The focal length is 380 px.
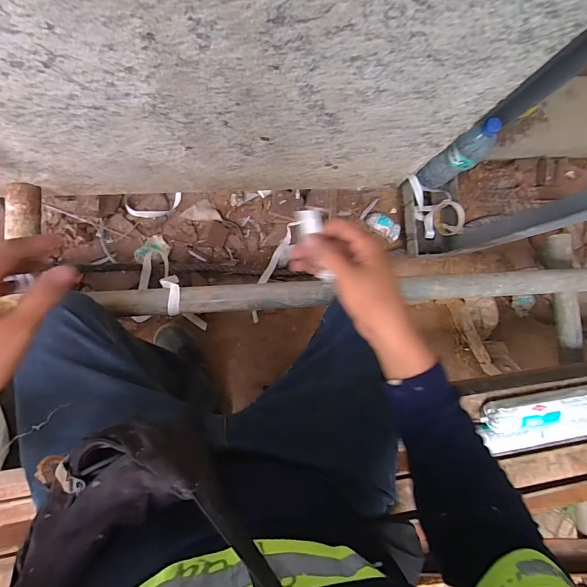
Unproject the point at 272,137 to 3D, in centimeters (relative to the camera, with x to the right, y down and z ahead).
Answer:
(-3.6, -26.8, 64.8)

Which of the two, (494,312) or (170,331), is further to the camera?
(494,312)

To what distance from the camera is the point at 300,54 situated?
0.440 meters

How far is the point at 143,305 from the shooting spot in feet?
2.193

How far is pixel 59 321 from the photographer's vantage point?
503 millimetres

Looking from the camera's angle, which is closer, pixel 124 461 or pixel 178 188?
pixel 124 461

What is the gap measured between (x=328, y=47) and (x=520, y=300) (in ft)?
3.103

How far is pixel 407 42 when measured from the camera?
1.418 ft

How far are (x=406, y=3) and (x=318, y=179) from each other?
20.02 inches

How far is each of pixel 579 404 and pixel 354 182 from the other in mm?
642

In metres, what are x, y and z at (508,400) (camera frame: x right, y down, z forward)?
(0.372, 0.184, 0.652)

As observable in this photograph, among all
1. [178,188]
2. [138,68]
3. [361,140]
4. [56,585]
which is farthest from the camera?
[178,188]

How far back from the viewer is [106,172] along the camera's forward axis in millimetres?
765

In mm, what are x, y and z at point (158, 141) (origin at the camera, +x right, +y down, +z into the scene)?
(-228, -257, 639)

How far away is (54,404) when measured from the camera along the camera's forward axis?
458mm

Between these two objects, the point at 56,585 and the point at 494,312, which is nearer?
the point at 56,585

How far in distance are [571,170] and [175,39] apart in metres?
1.168

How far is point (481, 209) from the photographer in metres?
1.089

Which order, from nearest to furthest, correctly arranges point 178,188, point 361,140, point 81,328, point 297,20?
point 297,20
point 81,328
point 361,140
point 178,188

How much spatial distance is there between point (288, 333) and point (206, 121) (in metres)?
0.590

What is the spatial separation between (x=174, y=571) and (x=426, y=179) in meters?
0.960

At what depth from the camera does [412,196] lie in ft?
3.151

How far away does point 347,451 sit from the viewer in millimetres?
474
